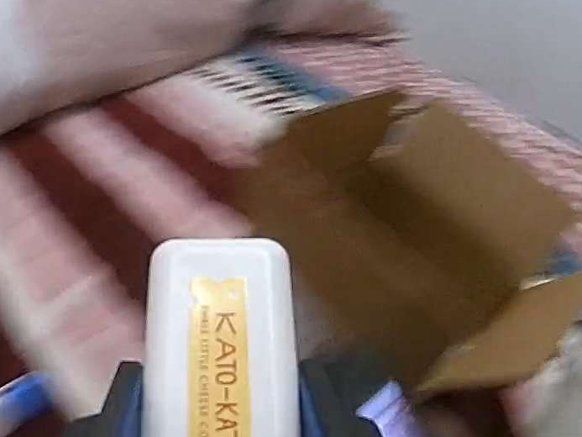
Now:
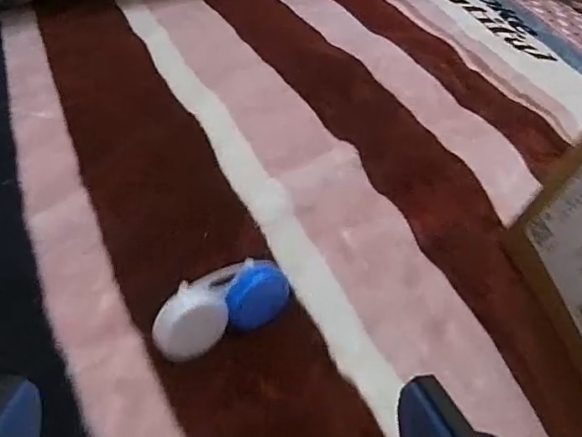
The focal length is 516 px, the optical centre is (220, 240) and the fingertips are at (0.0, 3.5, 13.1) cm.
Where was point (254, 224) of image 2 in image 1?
[22, 349]
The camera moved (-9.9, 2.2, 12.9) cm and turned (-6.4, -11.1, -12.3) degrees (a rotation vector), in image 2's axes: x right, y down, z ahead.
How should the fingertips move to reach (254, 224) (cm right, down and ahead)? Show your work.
Same point in image 1: (22, 349)
Lens distortion: too large to triangulate
Depth by eye ≈ 25.9 cm
Right of the camera = (x - centre x) * depth / focal length = (254 - 220) * 25.9 / 516 = 1.7 cm
Down from the camera = (y - centre y) * depth / focal length = (224 - 240) * 25.9 / 516 = -0.8 cm
Offset = (right, down, depth) - fingertips = (1.7, -0.8, 25.9) - (0.0, 3.5, 13.1) = (1.7, -4.3, 12.8) cm
Between the fingers? no
